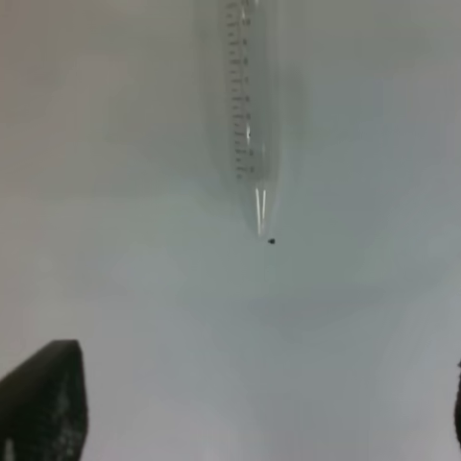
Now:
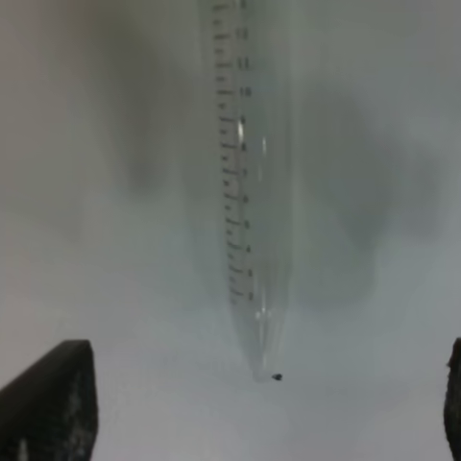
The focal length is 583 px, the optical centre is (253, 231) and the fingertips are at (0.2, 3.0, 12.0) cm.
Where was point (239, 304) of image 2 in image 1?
[242, 178]
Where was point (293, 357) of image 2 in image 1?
[288, 222]
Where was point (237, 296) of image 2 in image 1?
[241, 171]
